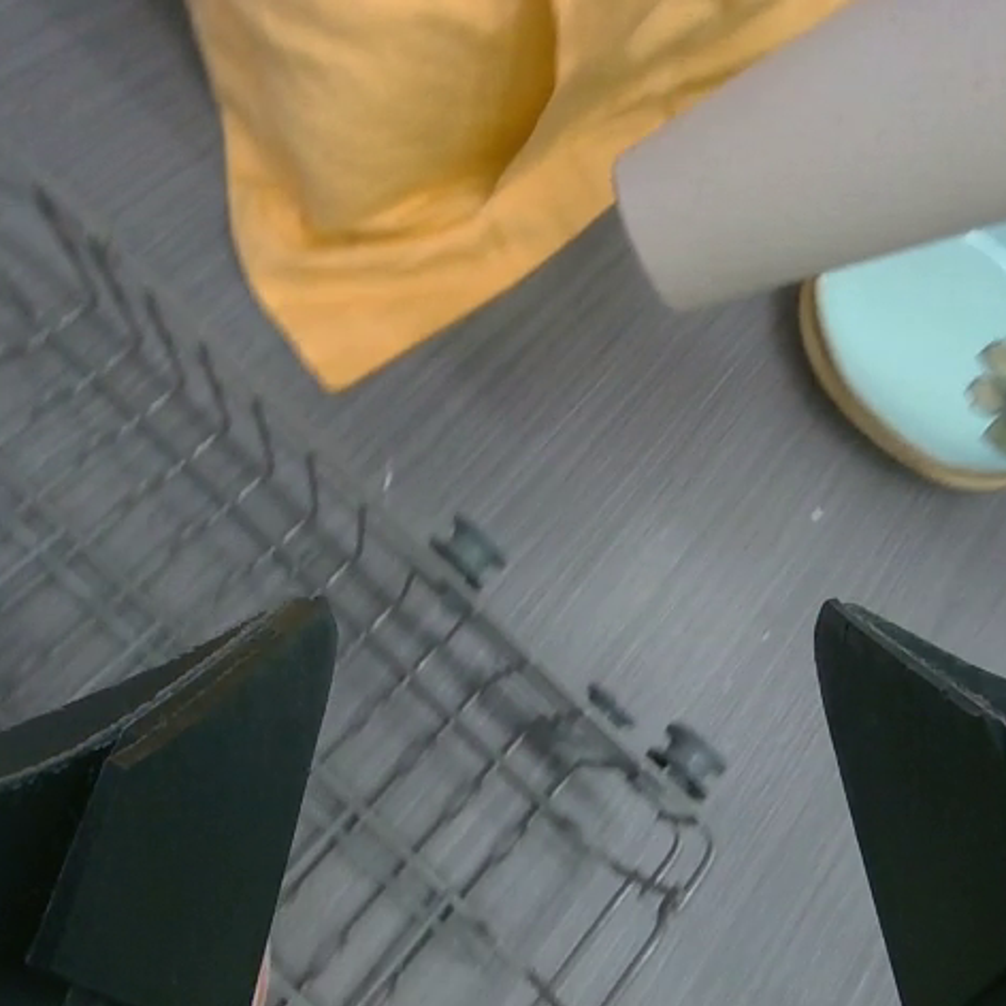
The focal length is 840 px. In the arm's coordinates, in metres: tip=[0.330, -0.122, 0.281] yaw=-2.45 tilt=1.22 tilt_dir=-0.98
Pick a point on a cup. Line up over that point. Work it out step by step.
Cup: at (847, 150)
Where the gripper would land: (440, 730)
Error right in the picture ≈ 0.091 m
Error up in the picture ≈ 0.151 m
Picture right, in the arm's axes = (cos(yaw), sin(yaw)) = (cos(-2.45), sin(-2.45)) = (-0.770, -0.638)
Picture up, in the arm's axes = (-sin(yaw), cos(yaw)) = (0.638, -0.770)
Move = error right · picture right + error up · picture up = 0.091 · (-0.770, -0.638) + 0.151 · (0.638, -0.770) = (0.026, -0.174) m
Goal = tip + move = (0.330, -0.122) + (0.026, -0.174) = (0.356, -0.296) m
Distance to move = √(0.026² + (-0.174)²) = 0.176 m
Lined up already (within 0.02 m)? 0.176 ≥ 0.02, so no
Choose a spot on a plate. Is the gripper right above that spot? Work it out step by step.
Plate: at (953, 363)
Where the gripper would land: (440, 730)
Error right in the picture ≈ 0.302 m
Error up in the picture ≈ 0.224 m
Picture right, in the arm's axes = (cos(yaw), sin(yaw)) = (cos(-2.45), sin(-2.45)) = (-0.770, -0.638)
Picture up, in the arm's axes = (-sin(yaw), cos(yaw)) = (0.638, -0.770)
Move = error right · picture right + error up · picture up = 0.302 · (-0.770, -0.638) + 0.224 · (0.638, -0.770) = (-0.090, -0.365) m
Goal = tip + move = (0.330, -0.122) + (-0.090, -0.365) = (0.240, -0.487) m
Distance to move = √((-0.090)² + (-0.365)²) = 0.376 m
Lined up (within 0.02 m)? 0.376 ≥ 0.02, so no
